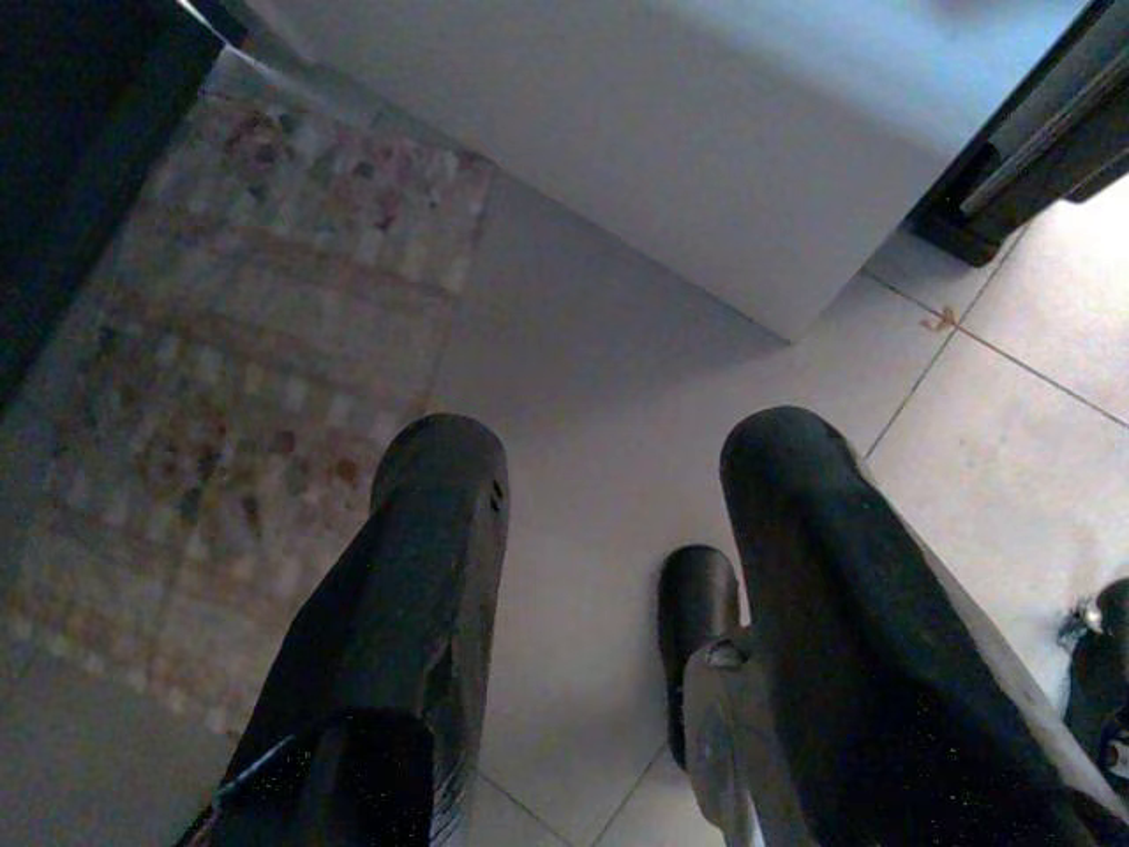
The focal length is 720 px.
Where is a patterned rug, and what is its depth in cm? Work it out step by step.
Pixel: (276, 283)
Opposite edges: (148, 693), (326, 120)
Apparent size = sqrt((326 - 148)^2 + (693 - 120)^2) = 600 px
True size ≈ 60.5 cm
Depth = focal length * true size / apparent size = 720 * 60.5 / 600 = 72.6 cm
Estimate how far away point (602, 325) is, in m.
0.65
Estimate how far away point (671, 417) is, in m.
0.63
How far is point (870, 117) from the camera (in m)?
0.24
